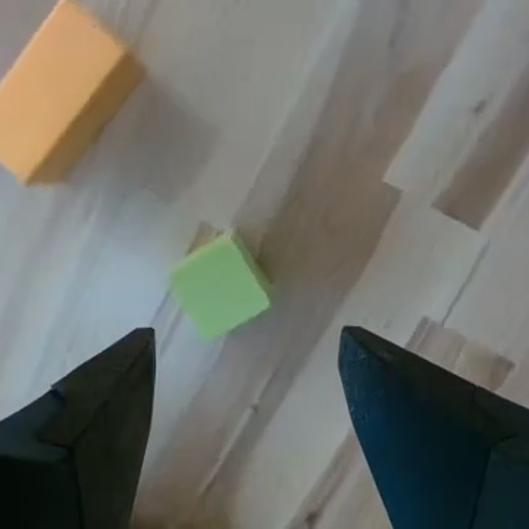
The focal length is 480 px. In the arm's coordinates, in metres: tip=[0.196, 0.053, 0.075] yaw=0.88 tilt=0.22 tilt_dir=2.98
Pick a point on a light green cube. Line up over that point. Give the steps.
Light green cube: pixel (219, 287)
Where the gripper would land: (258, 295)
Offset right in the picture ≈ -0.014 m
Offset up in the picture ≈ 0.003 m
Picture right, in the arm's axes = (cos(yaw), sin(yaw)) = (cos(0.88), sin(0.88)) = (0.637, 0.771)
Picture up, in the arm's axes = (-sin(yaw), cos(yaw)) = (-0.771, 0.637)
Move = offset right × picture right + offset up × picture up = -0.014 × (0.637, 0.771) + 0.003 × (-0.771, 0.637) = (-0.011, -0.009) m
Target = tip + move = (0.196, 0.053) + (-0.011, -0.009) = (0.185, 0.044) m
Length of the move = √((-0.011)² + (-0.009)²) = 0.014 m
Lined up to begin with (within 0.02 m)? 0.014 < 0.02, so yes
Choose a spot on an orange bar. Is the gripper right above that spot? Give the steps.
Orange bar: pixel (55, 90)
Where the gripper would land: (258, 295)
Offset right in the picture ≈ -0.072 m
Offset up in the picture ≈ 0.071 m
Picture right, in the arm's axes = (cos(yaw), sin(yaw)) = (cos(0.88), sin(0.88)) = (0.637, 0.771)
Picture up, in the arm's axes = (-sin(yaw), cos(yaw)) = (-0.771, 0.637)
Move = offset right × picture right + offset up × picture up = -0.072 × (0.637, 0.771) + 0.071 × (-0.771, 0.637) = (-0.101, -0.010) m
Target = tip + move = (0.196, 0.053) + (-0.101, -0.010) = (0.095, 0.043) m
Length of the move = √((-0.101)² + (-0.010)²) = 0.101 m
Lined up (within 0.02 m)? 0.101 ≥ 0.02, so no
